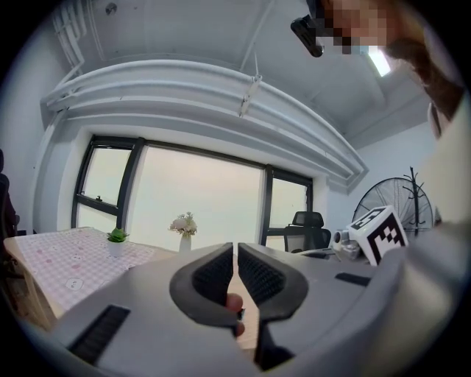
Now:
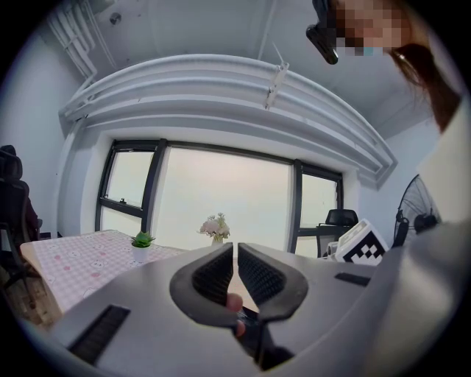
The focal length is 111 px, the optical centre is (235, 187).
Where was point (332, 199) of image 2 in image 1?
[302, 202]
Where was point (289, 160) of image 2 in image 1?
[261, 165]
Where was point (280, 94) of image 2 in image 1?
[254, 104]
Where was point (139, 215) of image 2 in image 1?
[114, 213]
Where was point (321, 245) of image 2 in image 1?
[288, 244]
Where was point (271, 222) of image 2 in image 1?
[242, 222]
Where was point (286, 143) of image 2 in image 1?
[258, 149]
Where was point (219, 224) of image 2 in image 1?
[187, 222]
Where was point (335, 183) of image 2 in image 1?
[305, 187]
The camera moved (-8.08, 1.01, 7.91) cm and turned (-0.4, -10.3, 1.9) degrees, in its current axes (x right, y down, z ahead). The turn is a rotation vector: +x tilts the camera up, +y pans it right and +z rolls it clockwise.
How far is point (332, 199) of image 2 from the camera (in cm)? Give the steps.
Match in image 1: (302, 202)
Lens distortion: too large to triangulate
Depth ≈ 136.4 cm
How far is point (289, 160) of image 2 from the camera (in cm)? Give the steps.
Match in image 1: (261, 165)
Lens distortion: small
Without the rotation = (261, 165) rotated by (0.4, 10.3, -1.9) degrees = (282, 162)
Shift in x = 282 - 289 = -7 px, too small to triangulate
Depth ≈ 133.3 cm
